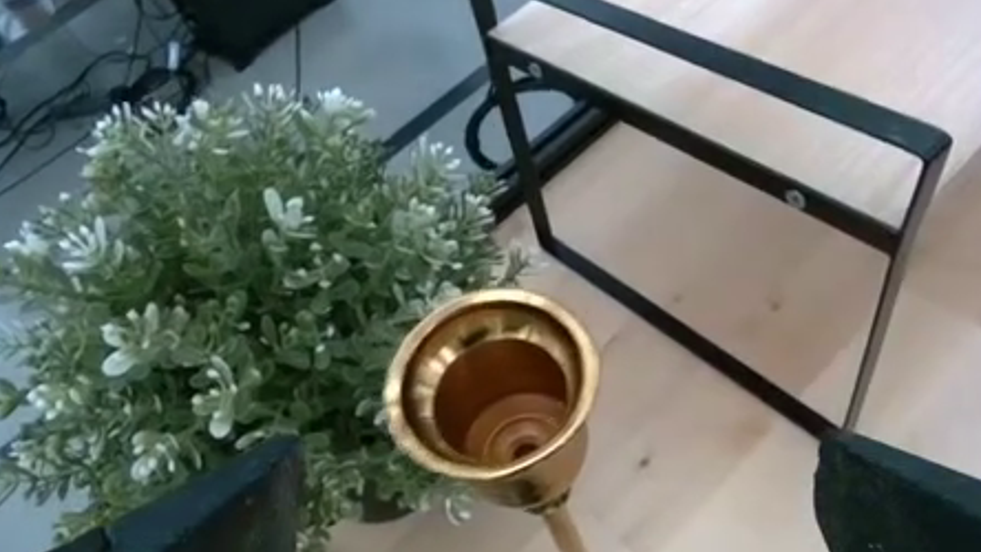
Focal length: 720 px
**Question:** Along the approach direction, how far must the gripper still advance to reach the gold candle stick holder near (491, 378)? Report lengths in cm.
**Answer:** 1.7 centimetres

